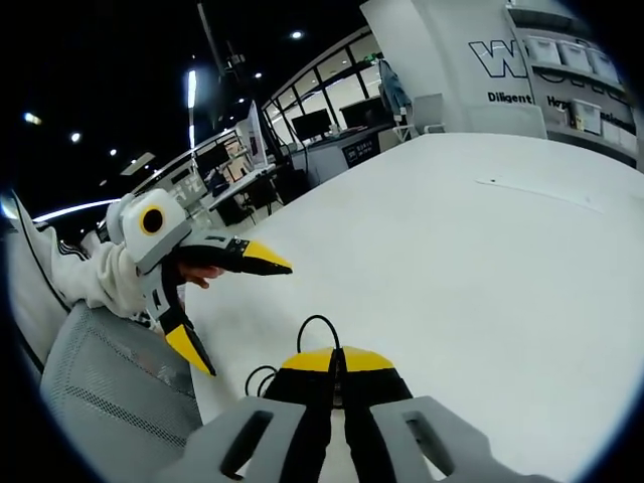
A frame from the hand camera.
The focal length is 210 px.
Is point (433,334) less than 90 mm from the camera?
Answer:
Nope.
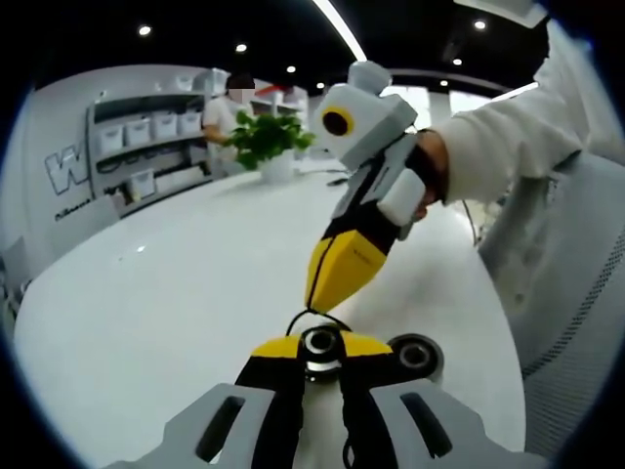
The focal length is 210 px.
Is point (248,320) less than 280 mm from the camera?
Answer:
Yep.
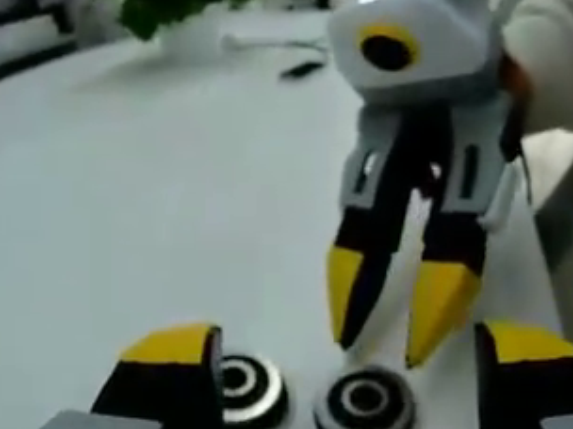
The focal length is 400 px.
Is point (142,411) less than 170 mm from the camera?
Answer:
Yep.
